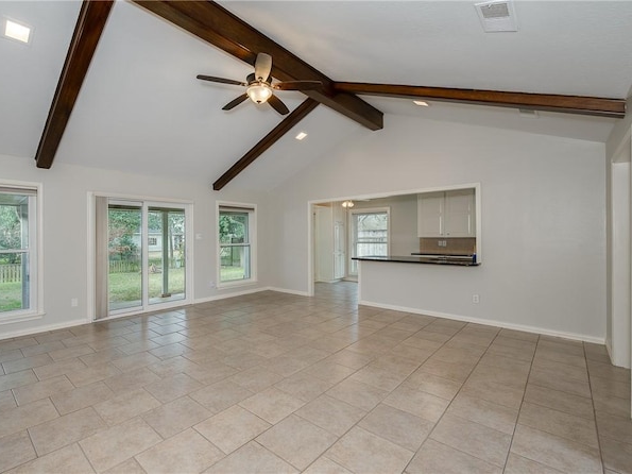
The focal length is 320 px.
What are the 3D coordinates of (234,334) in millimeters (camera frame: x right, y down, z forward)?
(-1151, 1363, 4416)

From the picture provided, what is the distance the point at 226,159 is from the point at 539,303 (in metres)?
5.53

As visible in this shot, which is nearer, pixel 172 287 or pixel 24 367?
pixel 24 367

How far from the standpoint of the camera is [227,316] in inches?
213

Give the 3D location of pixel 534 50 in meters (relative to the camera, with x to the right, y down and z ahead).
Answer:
(1.57, -1.34, 2.32)

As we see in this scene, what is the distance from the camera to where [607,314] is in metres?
3.87

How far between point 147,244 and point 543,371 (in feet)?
19.6

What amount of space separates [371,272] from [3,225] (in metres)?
5.74

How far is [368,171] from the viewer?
19.9ft

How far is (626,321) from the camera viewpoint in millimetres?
3289

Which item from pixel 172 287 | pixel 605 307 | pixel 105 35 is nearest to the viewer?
pixel 105 35

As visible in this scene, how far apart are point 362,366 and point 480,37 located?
10.0 feet

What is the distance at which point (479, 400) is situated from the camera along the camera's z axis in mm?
2682

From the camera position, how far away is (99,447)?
2.06 metres

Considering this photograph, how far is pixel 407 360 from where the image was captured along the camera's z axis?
3.48m

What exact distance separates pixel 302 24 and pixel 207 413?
11.1 feet

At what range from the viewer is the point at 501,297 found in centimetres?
466

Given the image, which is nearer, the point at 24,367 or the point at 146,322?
the point at 24,367

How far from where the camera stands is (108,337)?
4.26 metres

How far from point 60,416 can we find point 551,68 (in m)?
4.70

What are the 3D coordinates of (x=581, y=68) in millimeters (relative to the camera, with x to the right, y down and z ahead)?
(1984, -1259, 2415)

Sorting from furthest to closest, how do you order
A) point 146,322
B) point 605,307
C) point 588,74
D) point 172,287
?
point 172,287 > point 146,322 > point 605,307 > point 588,74

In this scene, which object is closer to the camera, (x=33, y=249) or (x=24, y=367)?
(x=24, y=367)
